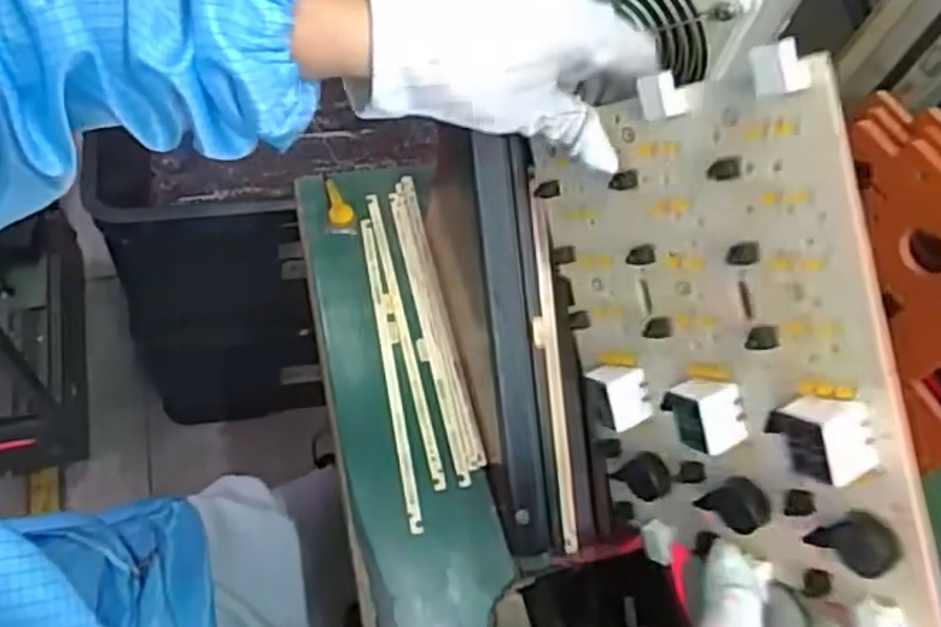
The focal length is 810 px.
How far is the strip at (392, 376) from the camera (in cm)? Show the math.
Edges: (368, 219), (418, 534)
Actual span: about 20.6 cm
Span in pixels = sqrt((418 - 368)^2 + (534 - 219)^2) = 319 px
Distance = focal length * actual span / span in pixels = 810 * 20.6 / 319 = 52.3 cm
